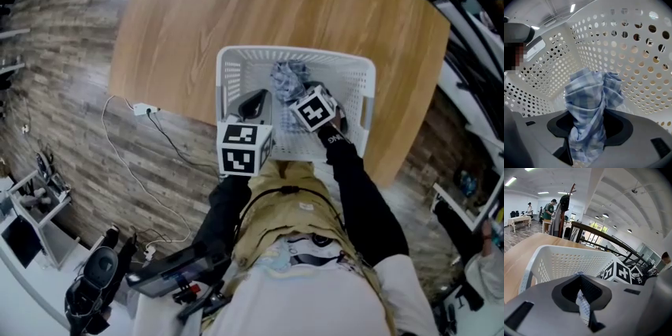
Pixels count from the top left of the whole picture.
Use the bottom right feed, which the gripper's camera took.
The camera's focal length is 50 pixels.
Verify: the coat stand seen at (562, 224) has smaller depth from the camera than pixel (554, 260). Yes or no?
No.

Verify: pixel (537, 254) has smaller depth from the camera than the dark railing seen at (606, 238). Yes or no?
Yes.

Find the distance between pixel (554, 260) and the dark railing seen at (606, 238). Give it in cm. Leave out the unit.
84.9

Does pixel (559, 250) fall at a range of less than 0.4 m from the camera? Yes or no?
Yes.

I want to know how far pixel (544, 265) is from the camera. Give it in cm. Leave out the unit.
12.6

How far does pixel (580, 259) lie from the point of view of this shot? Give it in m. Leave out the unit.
0.213

